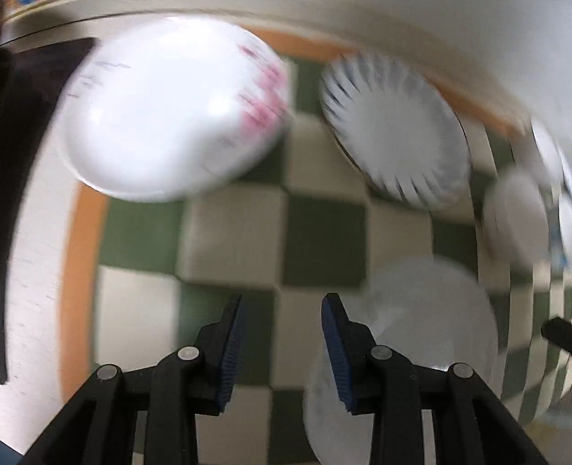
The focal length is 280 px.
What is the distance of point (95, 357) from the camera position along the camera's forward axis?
0.179 metres

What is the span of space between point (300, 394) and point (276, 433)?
0.044m

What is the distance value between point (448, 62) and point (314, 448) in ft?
1.700

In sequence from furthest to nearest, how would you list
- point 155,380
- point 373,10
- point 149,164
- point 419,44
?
1. point 419,44
2. point 373,10
3. point 149,164
4. point 155,380

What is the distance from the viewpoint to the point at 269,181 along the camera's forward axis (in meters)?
0.245

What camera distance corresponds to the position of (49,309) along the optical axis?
0.579 feet

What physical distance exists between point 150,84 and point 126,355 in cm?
26.0

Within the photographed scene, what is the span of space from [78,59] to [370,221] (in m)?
0.405

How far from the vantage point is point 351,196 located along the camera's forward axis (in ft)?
0.853

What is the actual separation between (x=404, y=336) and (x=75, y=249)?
31.0cm

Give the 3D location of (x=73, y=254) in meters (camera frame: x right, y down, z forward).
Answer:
(-0.188, 0.020, 0.193)

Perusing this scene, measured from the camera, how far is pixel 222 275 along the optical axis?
220 mm

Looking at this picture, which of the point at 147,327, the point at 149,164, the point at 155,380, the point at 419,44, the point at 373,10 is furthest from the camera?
the point at 419,44

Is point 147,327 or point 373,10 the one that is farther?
point 373,10

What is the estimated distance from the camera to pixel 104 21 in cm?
24.3

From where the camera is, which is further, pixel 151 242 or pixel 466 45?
pixel 466 45

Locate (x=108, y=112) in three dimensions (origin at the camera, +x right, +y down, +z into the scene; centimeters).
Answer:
(-17.9, -12.0, 21.9)

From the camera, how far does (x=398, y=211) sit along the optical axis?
26.9cm

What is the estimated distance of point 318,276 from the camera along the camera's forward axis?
237 mm

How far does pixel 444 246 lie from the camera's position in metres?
0.274

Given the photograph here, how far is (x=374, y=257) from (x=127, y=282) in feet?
0.724

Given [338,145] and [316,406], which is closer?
[316,406]

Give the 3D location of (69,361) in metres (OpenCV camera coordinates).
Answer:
(-0.192, 0.117, 0.171)
